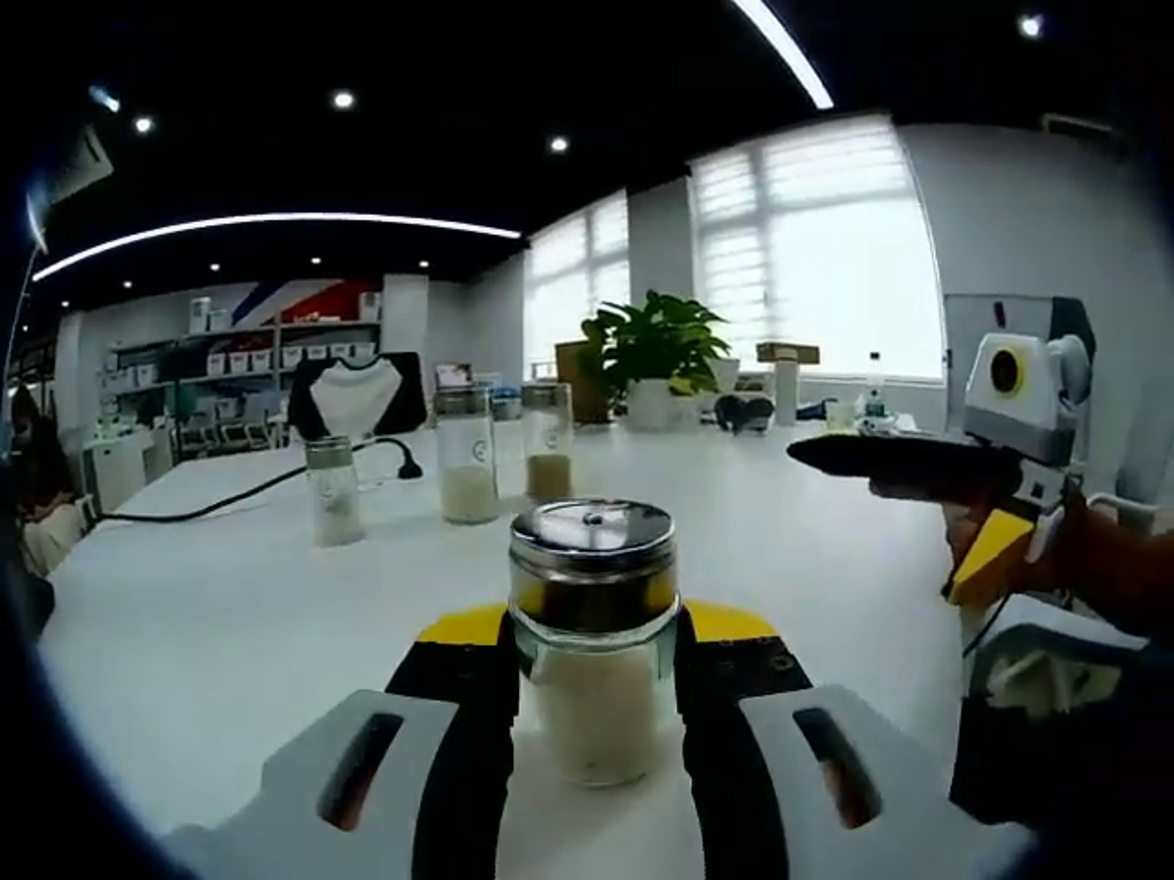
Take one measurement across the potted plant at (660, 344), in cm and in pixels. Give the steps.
True size ≈ 32.9 cm
Opposite edges: (607, 388), (706, 309)
Size in the image = √((706 - 607)² + (388 - 309)²) = 127 px
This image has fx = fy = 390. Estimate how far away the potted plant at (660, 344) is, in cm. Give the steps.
Depth = focal length × true size / size in the image = 390 × 32.9 / 127 = 101.0 cm
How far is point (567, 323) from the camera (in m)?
3.709
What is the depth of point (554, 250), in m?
3.747
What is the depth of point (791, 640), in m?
0.155
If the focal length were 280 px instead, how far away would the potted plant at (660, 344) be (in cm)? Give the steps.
Depth = focal length × true size / size in the image = 280 × 32.9 / 127 = 72.5 cm
